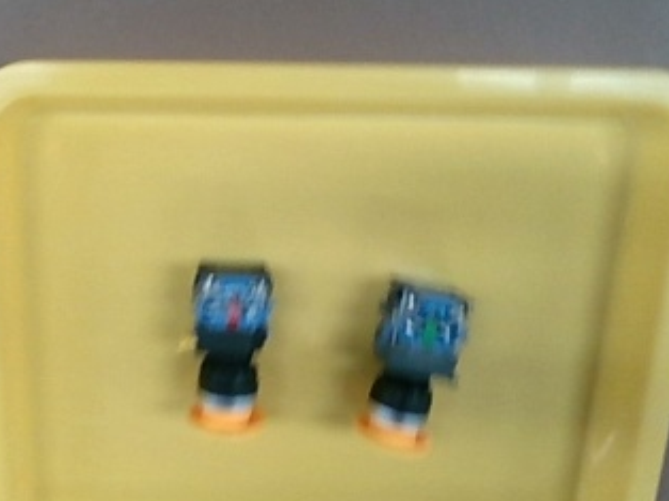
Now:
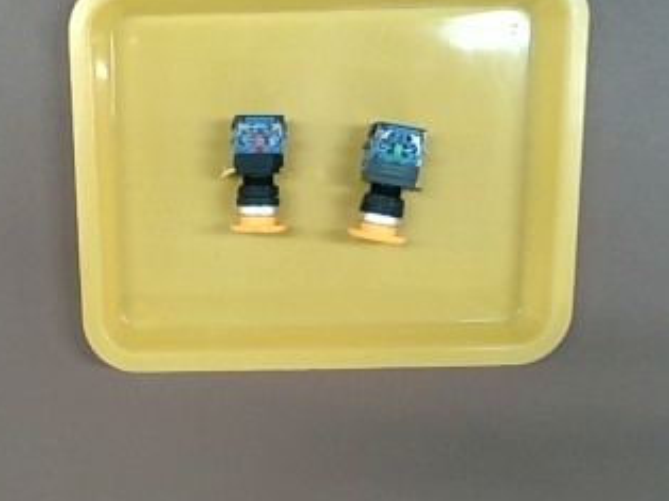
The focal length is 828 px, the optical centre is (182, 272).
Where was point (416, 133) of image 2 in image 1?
[457, 304]
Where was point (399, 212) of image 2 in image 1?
[424, 407]
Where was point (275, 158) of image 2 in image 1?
[256, 335]
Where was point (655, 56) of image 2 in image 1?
out of view
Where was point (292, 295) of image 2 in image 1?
[269, 494]
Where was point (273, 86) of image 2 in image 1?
[254, 218]
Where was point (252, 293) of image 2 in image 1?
[214, 490]
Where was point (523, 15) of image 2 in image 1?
[617, 136]
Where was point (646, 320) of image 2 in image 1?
out of view
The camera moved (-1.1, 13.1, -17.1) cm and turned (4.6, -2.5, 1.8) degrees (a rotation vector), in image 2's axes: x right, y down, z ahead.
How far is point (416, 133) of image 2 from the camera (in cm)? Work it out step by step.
Match in image 1: (457, 304)
Lens distortion: small
Without the rotation = (457, 304) rotated by (-4.6, 2.5, -1.8) degrees = (501, 363)
Shift in y = 363 − 133 = 230 px
Pixels from centre = 363 − 272 = 91 px
Depth = (focal length × move down − pixels from centre × move ahead) ÷ shift = (828 × 13.1 − 91 × (-17.1)) ÷ 230 = (10846.8 − (-1556.1)) ÷ 230 = 12402.9 ÷ 230 = 53.9 cm
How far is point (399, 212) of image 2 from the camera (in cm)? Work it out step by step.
Match in image 1: (424, 407)
Lens distortion: small
Without the rotation = (424, 407) rotated by (-4.6, 2.5, -1.8) degrees = (473, 470)
Shift in y = 470 − 212 = 258 px
Pixels from centre = 470 − 272 = 198 px
Depth = (focal length × move down − pixels from centre × move ahead) ÷ shift = (828 × 13.1 − 198 × (-17.1)) ÷ 258 = (10846.8 − (-3385.8)) ÷ 258 = 14232.6 ÷ 258 = 55.2 cm
